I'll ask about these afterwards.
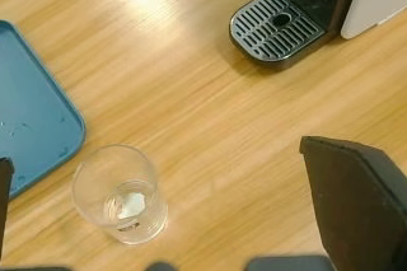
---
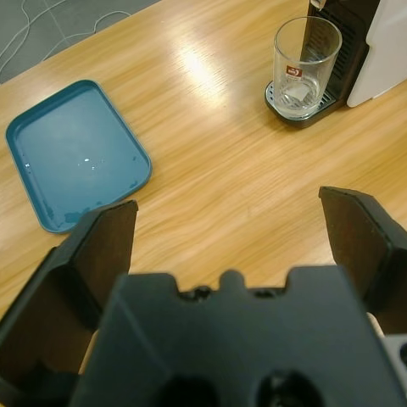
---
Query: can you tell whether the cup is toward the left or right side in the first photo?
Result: Left.
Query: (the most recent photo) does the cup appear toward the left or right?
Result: Right.
